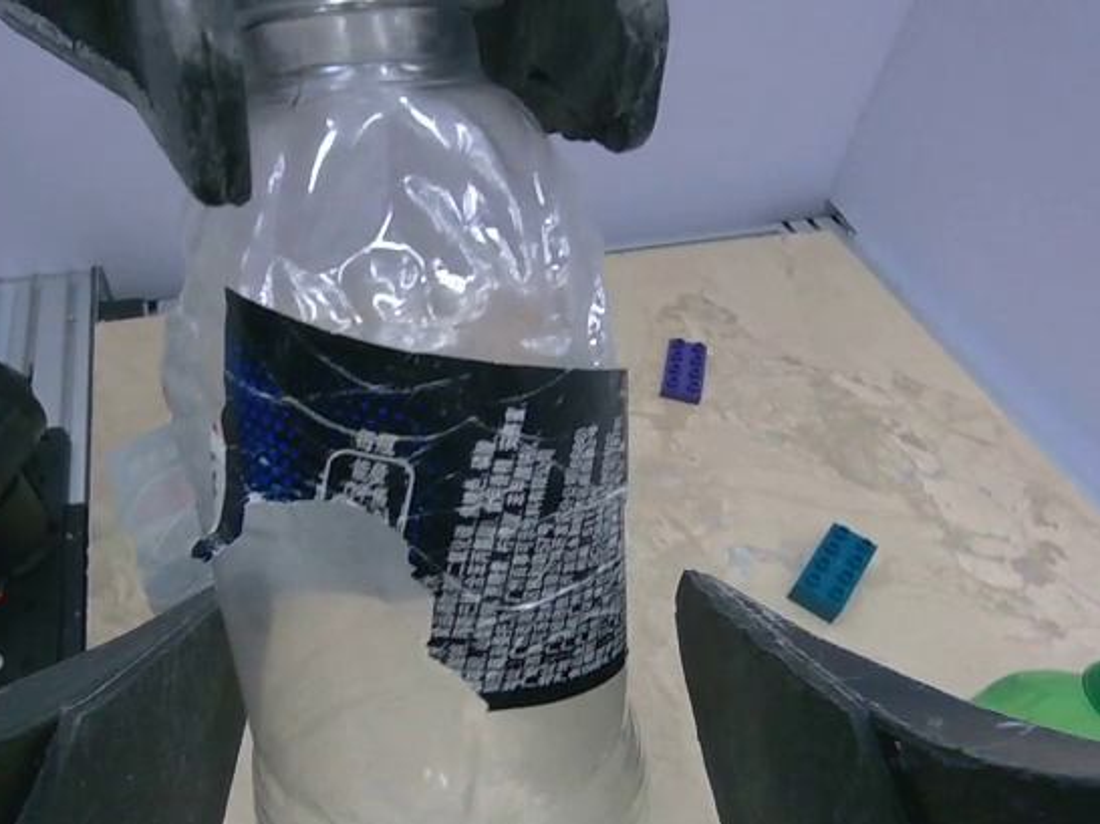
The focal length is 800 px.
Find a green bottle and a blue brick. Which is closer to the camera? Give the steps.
Green bottle: pixel (1052, 700), depth: about 34.2 cm
Blue brick: pixel (837, 565), depth: about 51.0 cm
Depths: 34.2 < 51.0
Closer to the camera: green bottle
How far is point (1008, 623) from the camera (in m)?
0.510
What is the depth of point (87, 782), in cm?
8.4
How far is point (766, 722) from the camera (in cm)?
10.9
